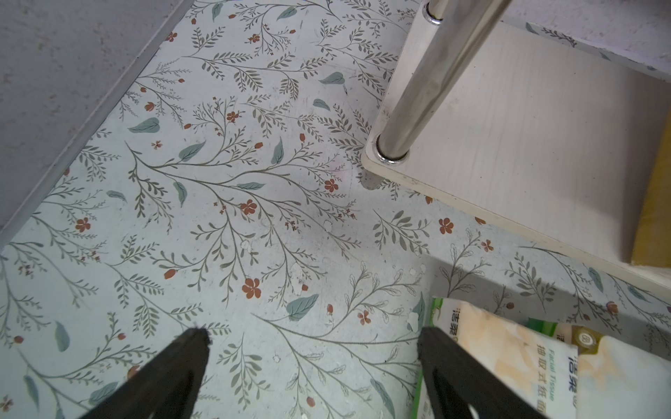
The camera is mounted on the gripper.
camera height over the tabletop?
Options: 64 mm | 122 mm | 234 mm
234 mm

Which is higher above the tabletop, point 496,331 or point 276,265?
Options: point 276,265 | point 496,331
point 496,331

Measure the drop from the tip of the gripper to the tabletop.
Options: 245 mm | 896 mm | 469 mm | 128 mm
128 mm

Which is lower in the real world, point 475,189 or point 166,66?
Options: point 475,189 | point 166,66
point 166,66

